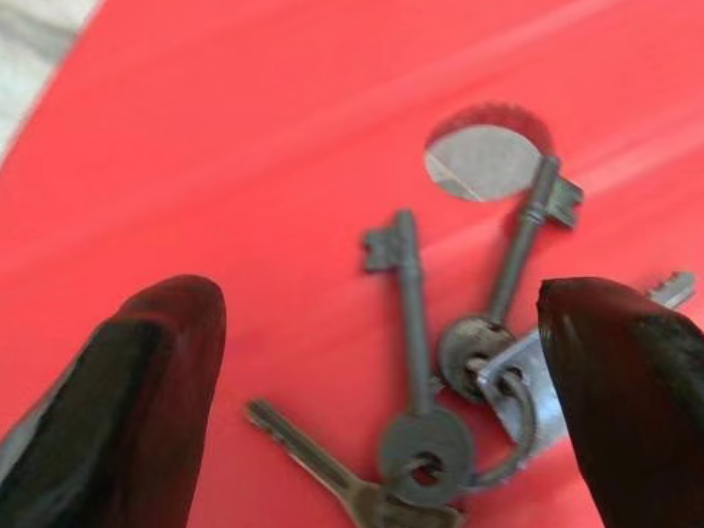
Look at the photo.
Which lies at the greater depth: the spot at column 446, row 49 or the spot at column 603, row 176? The spot at column 446, row 49, by depth.
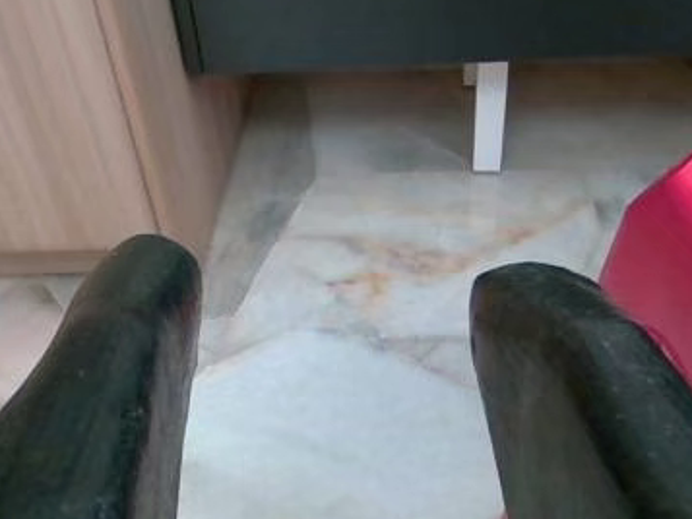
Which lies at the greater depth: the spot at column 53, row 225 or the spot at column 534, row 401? The spot at column 53, row 225, by depth.
